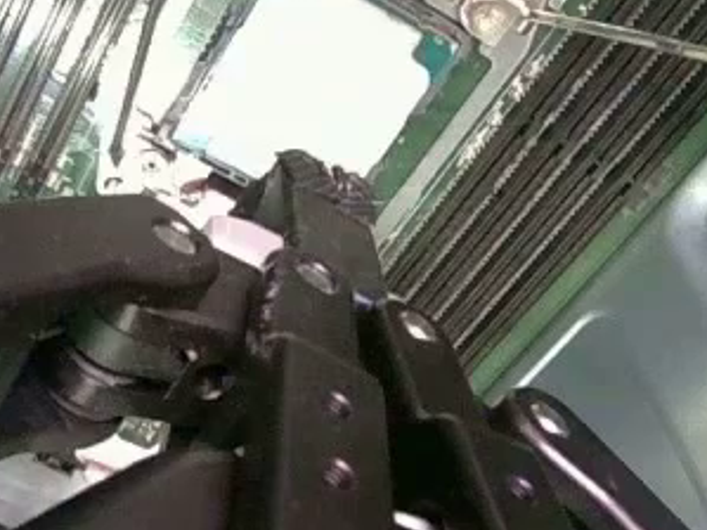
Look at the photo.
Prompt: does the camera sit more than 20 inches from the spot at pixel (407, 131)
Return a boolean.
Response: false

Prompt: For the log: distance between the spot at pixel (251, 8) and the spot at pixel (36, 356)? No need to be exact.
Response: roughly 5 inches

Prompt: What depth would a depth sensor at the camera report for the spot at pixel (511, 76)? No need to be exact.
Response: 9 inches, roughly.

